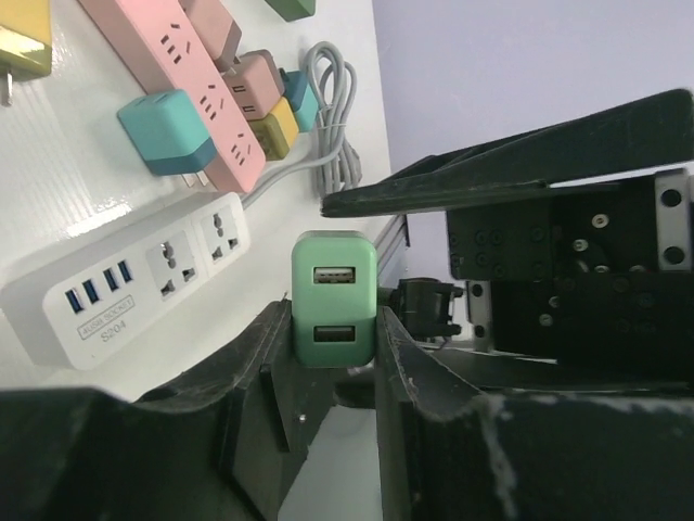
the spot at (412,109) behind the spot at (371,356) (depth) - 25.1 in
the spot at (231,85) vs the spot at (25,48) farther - the spot at (231,85)
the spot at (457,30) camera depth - 25.8 in
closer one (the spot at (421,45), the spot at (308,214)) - the spot at (308,214)
